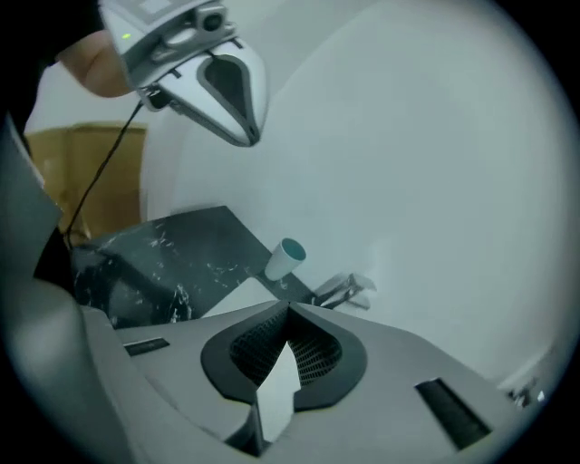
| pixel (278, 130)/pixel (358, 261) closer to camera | pixel (278, 130) |
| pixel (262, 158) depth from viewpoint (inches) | 15.2 |
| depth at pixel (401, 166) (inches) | 10.2 |
